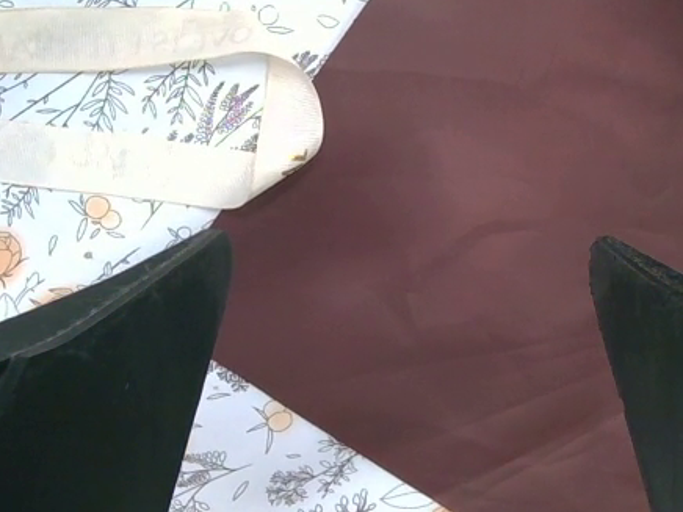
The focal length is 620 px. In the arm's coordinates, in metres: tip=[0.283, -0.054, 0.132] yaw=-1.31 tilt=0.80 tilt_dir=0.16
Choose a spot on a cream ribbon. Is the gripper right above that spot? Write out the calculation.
Cream ribbon: pixel (24, 41)
Where the gripper would land: (382, 194)
Offset right in the picture ~ -0.143 m
Offset up in the picture ~ 0.063 m
Picture right, in the arm's axes = (cos(yaw), sin(yaw)) = (cos(-1.31), sin(-1.31)) = (0.258, -0.966)
Picture up, in the arm's axes = (-sin(yaw), cos(yaw)) = (0.966, 0.258)
Move = offset right * picture right + offset up * picture up = -0.143 * (0.258, -0.966) + 0.063 * (0.966, 0.258) = (0.024, 0.154) m
New position = tip + move = (0.283, -0.054) + (0.024, 0.154) = (0.307, 0.100) m
Length of the move = sqrt(0.024**2 + 0.154**2) = 0.156 m
Lined up (within 0.02 m)? 0.156 >= 0.02, so no
